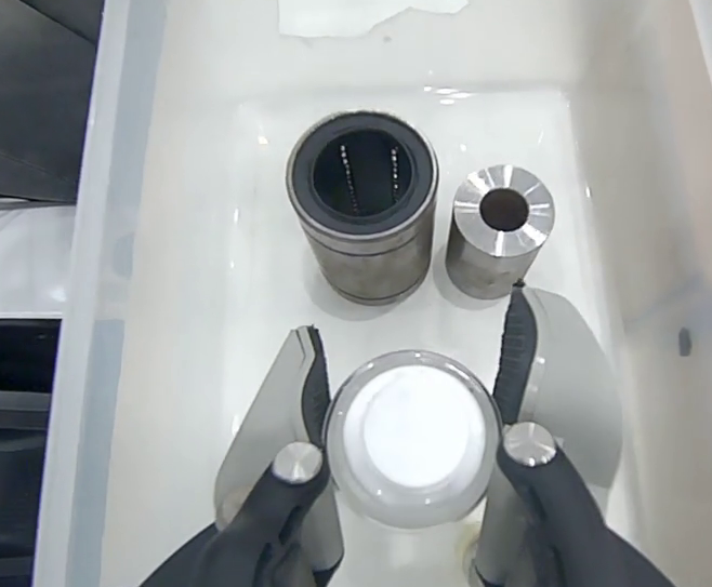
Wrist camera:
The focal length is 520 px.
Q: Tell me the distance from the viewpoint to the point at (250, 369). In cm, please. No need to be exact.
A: 24 centimeters.
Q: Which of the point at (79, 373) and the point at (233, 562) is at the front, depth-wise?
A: The point at (233, 562).
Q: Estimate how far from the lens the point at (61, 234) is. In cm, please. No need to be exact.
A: 56 centimeters.
